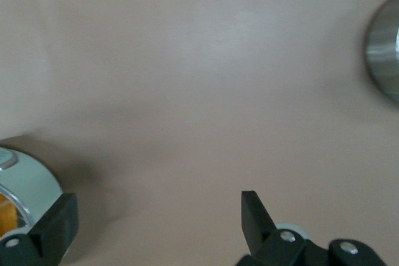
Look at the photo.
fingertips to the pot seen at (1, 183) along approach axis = 22.6 centimetres
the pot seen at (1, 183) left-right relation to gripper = Left
